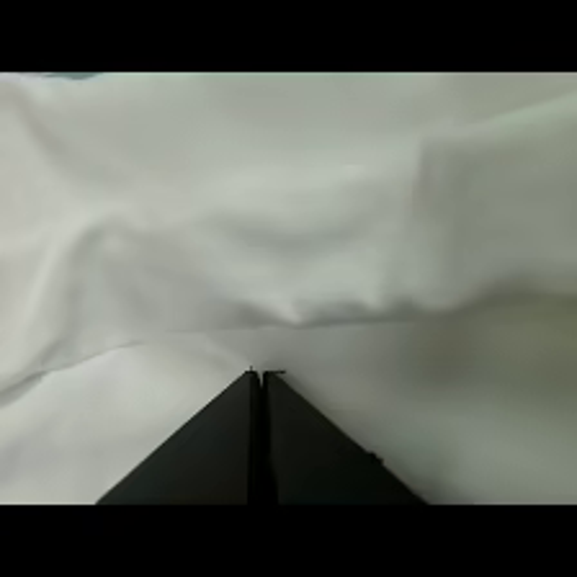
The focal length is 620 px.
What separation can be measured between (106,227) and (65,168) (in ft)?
0.07

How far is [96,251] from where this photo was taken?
0.664 feet

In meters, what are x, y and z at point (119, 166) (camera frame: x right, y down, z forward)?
(-0.049, -0.043, 0.202)

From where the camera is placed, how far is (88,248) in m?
0.20

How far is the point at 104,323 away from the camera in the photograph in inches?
8.18

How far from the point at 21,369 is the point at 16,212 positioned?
5.0 centimetres

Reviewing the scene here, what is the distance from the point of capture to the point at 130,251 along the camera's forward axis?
8.13 inches

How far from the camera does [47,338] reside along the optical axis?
0.20m

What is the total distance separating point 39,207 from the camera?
19.3 centimetres

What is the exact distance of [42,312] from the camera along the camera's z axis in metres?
0.20

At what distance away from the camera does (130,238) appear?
0.21 m

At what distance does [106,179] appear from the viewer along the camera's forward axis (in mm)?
201

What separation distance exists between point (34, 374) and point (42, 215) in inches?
2.04

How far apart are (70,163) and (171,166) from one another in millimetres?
33

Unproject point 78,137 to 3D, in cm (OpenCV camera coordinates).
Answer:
(-6.0, -5.1, 19.5)

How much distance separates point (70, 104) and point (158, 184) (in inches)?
1.45

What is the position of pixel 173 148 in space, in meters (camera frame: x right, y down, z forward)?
(-0.032, -0.051, 0.210)
